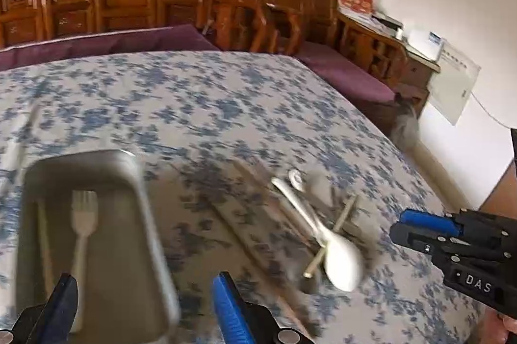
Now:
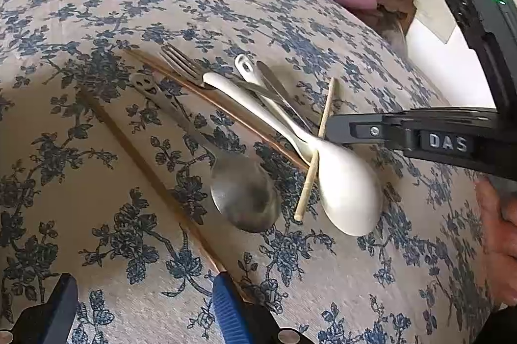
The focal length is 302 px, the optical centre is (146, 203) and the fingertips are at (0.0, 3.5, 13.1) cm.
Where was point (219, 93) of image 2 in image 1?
[284, 201]
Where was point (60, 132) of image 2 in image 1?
[192, 223]
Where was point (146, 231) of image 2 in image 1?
[253, 291]
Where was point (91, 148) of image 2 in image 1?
[215, 237]
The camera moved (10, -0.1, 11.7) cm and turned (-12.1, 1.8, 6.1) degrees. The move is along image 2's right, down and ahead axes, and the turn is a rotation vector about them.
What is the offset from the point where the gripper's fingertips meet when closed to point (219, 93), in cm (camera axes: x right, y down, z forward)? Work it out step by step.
Same point in image 1: (284, 201)
Lens distortion: too large to triangulate
Depth ≈ 22.7 cm
Right of the camera ≈ 5.9 cm
Down from the camera ≈ -8.9 cm
Offset = (right, down, depth) − fingertips = (5.9, -8.9, 22.7) − (0.0, 3.5, 13.1) = (5.9, -12.4, 9.6) cm
Between the fingers? no
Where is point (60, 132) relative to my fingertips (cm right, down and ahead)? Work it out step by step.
Same point in image 1: (192, 223)
Lens distortion: small
With the camera's turn undone = (192, 223) rotated by (12.1, -1.8, -6.1) degrees = (181, 154)
Parallax in x = 181 − 60 = 121 px
Pixels from centre = 181 − 146 = 35 px
Depth = (focal length × move right − pixels from centre × move ahead) / parallax = (302 × 10 − 35 × 11.7) / 121 = (3020 − 409.5) / 121 = 2610.5 / 121 = 21.6 cm
Right of the camera ≈ -6.4 cm
Down from the camera ≈ -5.3 cm
Offset = (right, down, depth) − fingertips = (-6.4, -5.3, 21.6) − (0.0, 3.5, 13.1) = (-6.4, -8.8, 8.5) cm
Between the fingers? no
